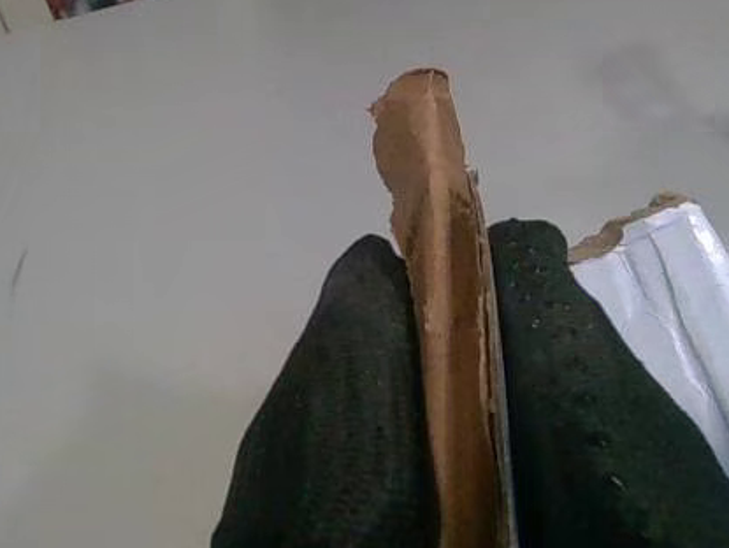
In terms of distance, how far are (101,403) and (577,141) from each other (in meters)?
0.202

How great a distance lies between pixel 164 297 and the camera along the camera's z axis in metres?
0.254

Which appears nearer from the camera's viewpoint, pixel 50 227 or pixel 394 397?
pixel 394 397

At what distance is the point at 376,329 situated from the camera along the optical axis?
7.2cm

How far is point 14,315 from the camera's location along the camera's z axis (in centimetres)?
26.2

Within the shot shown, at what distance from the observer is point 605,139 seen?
11.19 inches

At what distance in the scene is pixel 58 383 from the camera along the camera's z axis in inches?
8.98

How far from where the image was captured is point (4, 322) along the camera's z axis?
26.0 cm

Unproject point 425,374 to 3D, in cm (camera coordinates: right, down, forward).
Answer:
(0.6, 1.0, 7.0)

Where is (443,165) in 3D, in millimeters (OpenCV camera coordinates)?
(9, -12, 79)

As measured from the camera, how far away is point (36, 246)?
0.299m

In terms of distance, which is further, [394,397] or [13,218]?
[13,218]

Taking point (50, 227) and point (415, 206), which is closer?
point (415, 206)

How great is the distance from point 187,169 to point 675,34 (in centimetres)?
25.5

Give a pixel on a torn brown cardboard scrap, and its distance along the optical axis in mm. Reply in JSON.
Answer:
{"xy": [433, 199], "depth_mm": 78}

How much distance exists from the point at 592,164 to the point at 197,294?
156 millimetres

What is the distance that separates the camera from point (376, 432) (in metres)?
0.062

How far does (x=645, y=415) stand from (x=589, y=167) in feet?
0.735
